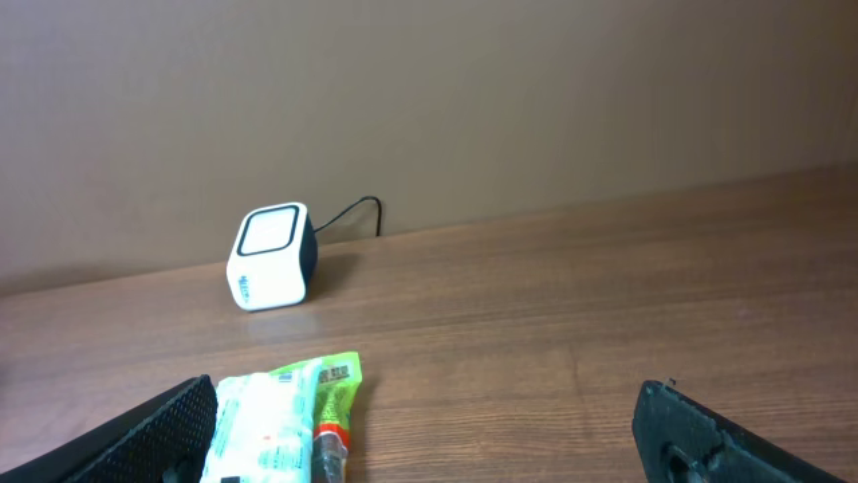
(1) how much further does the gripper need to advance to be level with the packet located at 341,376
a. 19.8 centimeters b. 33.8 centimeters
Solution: a. 19.8 centimeters
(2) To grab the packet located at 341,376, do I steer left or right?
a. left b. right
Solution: a. left
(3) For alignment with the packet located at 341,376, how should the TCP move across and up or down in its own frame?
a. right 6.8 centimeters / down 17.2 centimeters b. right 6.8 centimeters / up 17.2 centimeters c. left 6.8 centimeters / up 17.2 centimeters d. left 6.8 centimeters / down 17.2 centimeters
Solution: d. left 6.8 centimeters / down 17.2 centimeters
